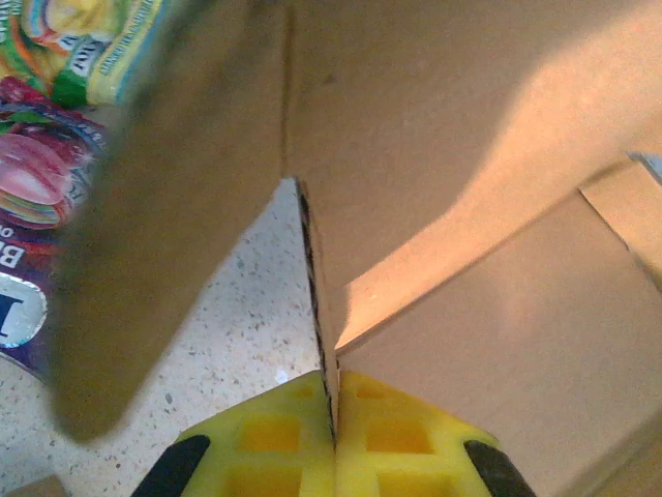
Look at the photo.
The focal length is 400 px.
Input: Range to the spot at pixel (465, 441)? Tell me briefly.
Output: Roughly 6.2 centimeters.
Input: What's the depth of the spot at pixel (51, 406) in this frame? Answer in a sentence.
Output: The camera is 22.1 centimeters from the spot at pixel (51, 406).
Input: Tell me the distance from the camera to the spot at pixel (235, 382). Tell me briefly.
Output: Roughly 22.7 centimeters from the viewpoint.
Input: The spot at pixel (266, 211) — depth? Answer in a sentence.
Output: The camera is 25.6 centimeters from the spot at pixel (266, 211).
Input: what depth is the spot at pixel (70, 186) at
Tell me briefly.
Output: Around 22.3 centimeters.
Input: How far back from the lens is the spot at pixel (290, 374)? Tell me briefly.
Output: Estimated at 23.0 centimeters.
